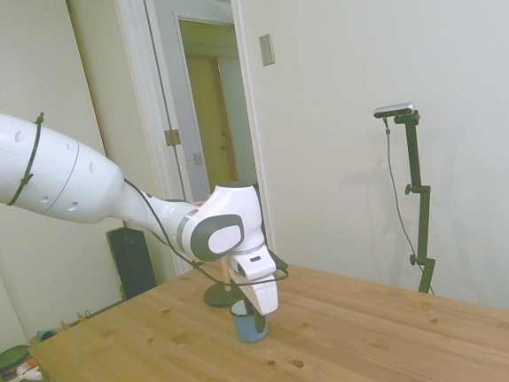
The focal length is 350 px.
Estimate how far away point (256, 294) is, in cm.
66.7
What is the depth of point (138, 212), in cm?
63.3
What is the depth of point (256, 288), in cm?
66.6
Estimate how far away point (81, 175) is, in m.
0.448
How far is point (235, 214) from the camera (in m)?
0.649
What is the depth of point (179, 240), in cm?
63.1
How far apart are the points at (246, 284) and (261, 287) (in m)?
0.071
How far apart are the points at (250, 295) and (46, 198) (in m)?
0.417
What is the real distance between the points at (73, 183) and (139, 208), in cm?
19.2
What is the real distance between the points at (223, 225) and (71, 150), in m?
0.259
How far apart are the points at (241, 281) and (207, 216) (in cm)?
20.9
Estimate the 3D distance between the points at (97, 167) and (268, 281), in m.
0.359
